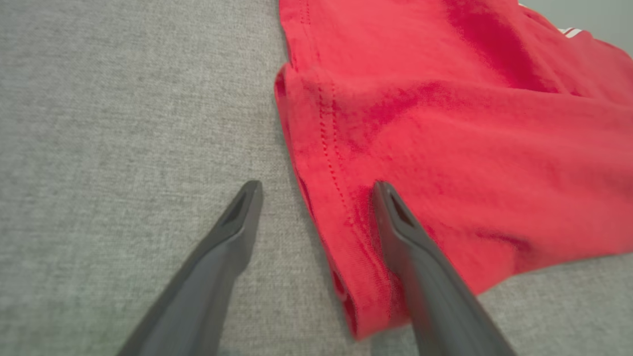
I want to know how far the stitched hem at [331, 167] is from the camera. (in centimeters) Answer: 10.6
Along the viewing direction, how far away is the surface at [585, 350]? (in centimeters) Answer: 10.0
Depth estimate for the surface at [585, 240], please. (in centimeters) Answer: 11.7
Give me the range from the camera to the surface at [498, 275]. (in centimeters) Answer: 10.3
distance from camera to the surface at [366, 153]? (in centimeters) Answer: 11.4
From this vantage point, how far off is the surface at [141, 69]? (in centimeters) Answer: 10.9
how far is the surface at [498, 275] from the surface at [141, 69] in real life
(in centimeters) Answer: 15.9
